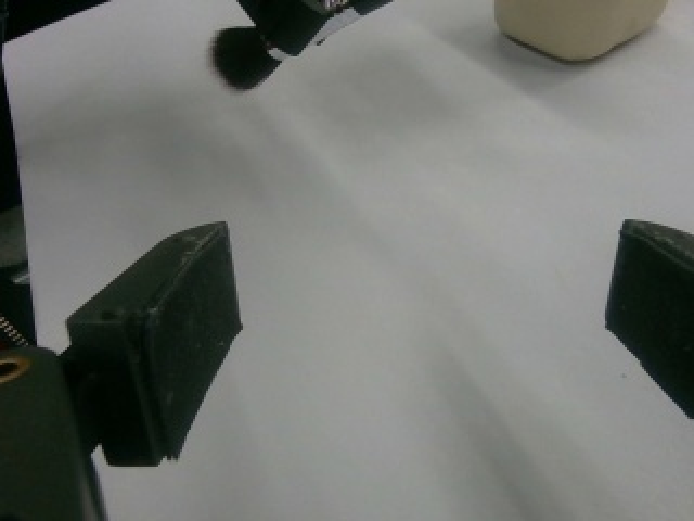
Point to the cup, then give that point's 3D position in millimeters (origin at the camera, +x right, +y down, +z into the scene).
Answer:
(575, 24), at (122, -126, 240)

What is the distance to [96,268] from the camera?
247 mm

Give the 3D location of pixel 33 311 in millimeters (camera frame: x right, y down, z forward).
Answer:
(-151, 25, 242)

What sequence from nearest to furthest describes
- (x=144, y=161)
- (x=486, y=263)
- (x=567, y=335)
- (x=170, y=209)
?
(x=567, y=335), (x=486, y=263), (x=170, y=209), (x=144, y=161)

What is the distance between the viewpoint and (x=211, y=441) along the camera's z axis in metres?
0.17

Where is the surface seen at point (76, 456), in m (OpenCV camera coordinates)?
(-0.029, 0.021, 0.053)

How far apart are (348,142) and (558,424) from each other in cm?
18.1

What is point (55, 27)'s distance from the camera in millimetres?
477

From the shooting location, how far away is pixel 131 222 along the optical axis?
0.862ft

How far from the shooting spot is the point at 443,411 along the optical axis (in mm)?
159

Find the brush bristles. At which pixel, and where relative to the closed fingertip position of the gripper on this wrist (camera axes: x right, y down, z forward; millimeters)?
[239, 57], offset (-62, -88, 83)

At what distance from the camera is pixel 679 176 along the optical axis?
0.20m

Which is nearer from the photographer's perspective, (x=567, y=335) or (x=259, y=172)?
(x=567, y=335)

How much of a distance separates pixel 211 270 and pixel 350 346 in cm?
10.2

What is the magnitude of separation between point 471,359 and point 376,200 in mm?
95

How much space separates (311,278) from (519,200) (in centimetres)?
10.0

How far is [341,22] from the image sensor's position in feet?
0.57

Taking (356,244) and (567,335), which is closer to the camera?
(567,335)

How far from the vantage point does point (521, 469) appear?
0.14m
